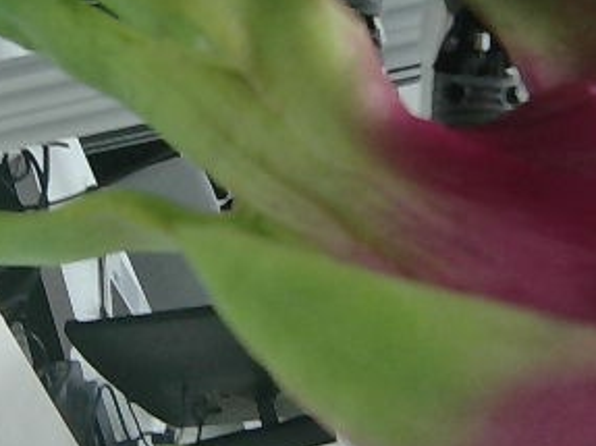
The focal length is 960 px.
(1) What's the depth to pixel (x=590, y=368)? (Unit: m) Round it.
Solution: 0.09
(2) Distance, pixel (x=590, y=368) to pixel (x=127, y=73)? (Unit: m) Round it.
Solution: 0.06
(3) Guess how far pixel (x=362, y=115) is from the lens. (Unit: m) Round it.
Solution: 0.10
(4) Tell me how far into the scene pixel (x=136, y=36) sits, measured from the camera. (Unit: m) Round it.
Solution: 0.11
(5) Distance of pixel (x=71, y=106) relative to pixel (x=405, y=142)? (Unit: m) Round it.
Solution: 0.62
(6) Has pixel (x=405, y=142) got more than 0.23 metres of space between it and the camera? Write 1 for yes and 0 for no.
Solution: 0
